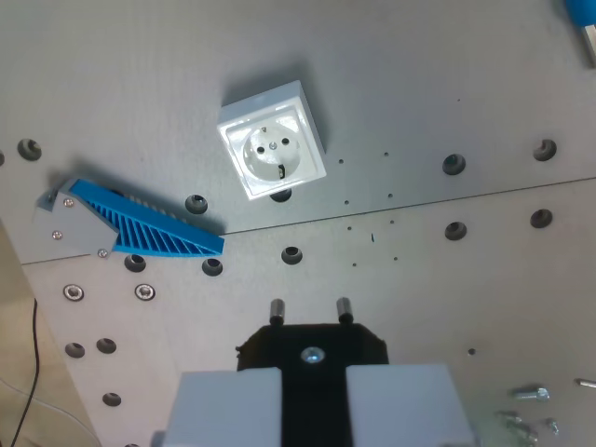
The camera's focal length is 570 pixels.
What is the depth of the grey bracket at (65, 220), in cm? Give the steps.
True size ≈ 5.8 cm
Endpoints: (43, 194), (93, 253)
Apparent size = sqrt((93 - 43)^2 + (253 - 194)^2) = 77 px
Depth = focal length * true size / apparent size = 570 * 5.8 / 77 = 42.9 cm
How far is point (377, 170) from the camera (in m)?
0.46
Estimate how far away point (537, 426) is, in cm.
58.8
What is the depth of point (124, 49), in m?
0.41
